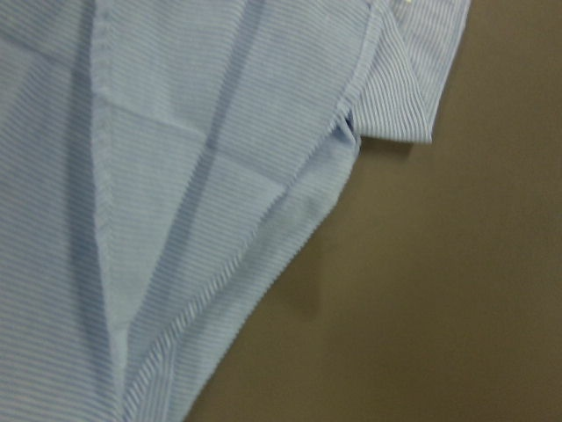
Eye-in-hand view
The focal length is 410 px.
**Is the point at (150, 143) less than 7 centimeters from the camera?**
Nope.

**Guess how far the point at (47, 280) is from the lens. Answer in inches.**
6.6 inches.

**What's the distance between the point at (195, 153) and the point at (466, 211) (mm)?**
163 millimeters.

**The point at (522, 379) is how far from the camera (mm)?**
255 millimeters.

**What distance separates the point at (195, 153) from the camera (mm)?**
186 millimeters.

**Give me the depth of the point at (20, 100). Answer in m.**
0.165 meters.

